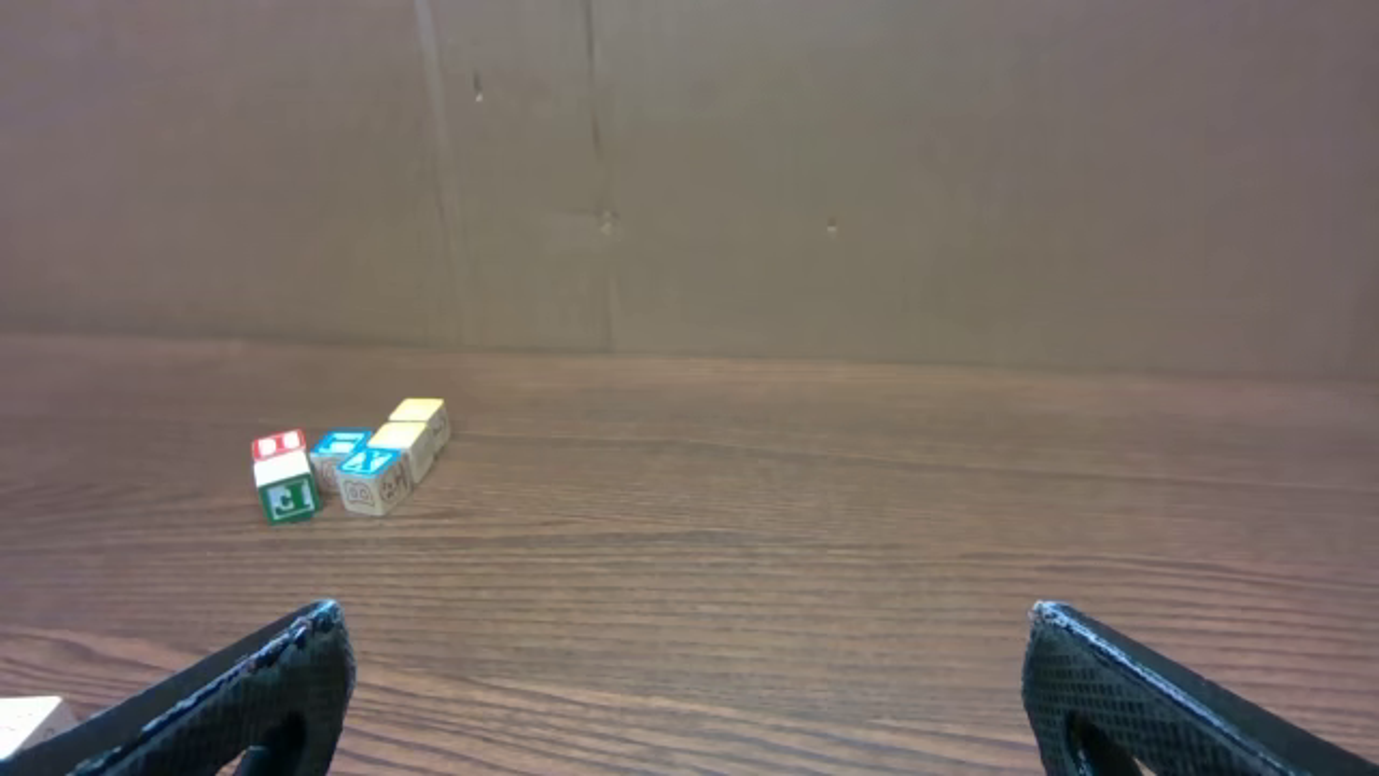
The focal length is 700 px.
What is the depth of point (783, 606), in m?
0.355
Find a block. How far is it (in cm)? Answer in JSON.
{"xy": [371, 475], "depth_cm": 42.0}
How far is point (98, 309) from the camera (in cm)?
73.4
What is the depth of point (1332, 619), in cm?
33.7
